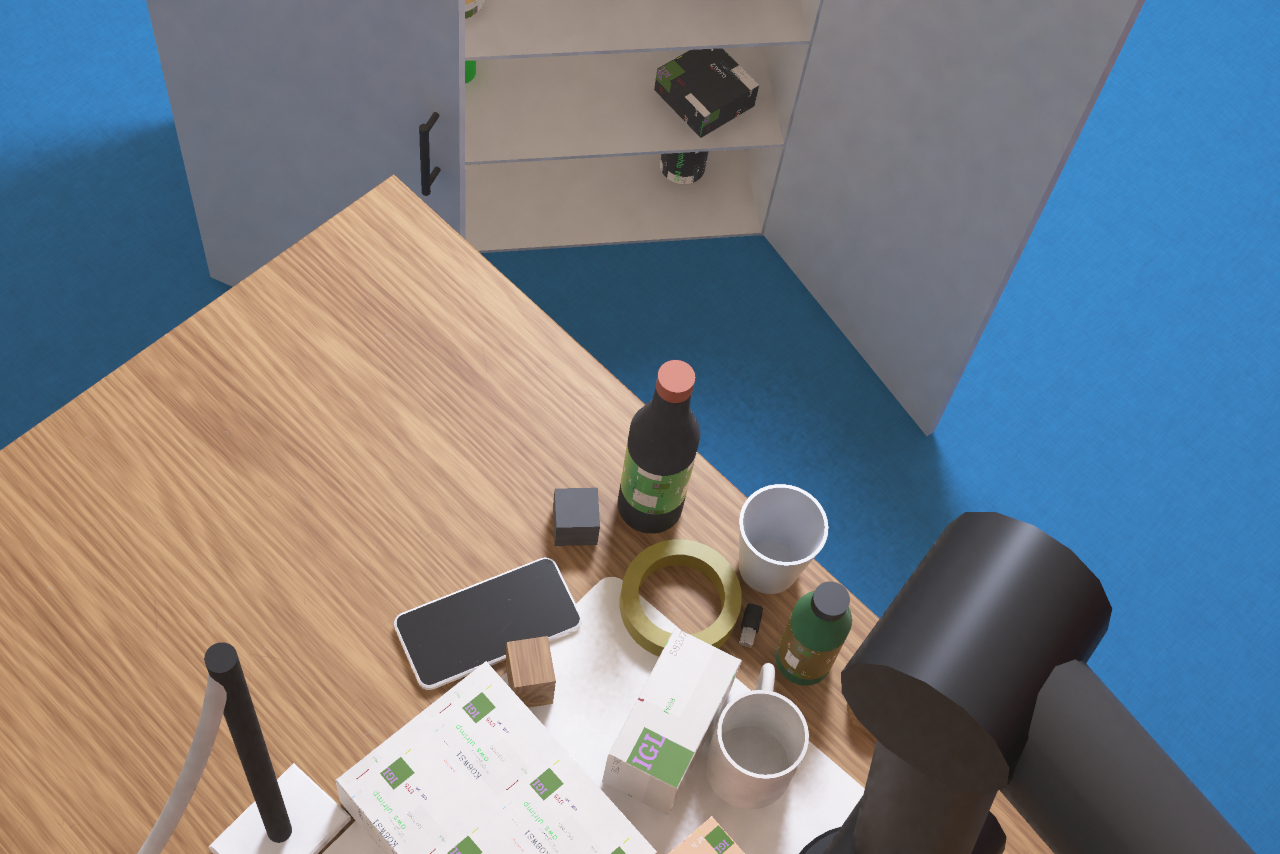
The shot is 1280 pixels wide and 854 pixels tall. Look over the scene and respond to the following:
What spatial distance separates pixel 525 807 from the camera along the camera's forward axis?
4.540ft

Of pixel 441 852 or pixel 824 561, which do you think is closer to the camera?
pixel 441 852

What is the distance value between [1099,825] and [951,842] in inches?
8.53

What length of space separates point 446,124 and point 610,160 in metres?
0.742

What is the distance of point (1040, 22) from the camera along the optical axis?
1.862m

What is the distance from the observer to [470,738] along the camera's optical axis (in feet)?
4.616

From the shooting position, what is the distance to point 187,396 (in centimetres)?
160.4

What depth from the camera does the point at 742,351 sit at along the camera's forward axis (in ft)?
8.382

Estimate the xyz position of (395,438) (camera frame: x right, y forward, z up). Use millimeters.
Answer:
(-225, 1602, -11)

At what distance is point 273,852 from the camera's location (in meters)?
1.396

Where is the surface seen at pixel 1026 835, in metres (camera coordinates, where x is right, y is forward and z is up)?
(0.326, 1.473, -0.345)

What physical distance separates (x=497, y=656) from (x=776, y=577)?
250 mm

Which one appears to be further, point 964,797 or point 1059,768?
point 964,797

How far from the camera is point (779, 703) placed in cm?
142.9

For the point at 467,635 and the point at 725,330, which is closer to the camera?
the point at 467,635

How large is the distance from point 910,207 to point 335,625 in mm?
1070

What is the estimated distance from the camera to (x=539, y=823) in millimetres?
1378
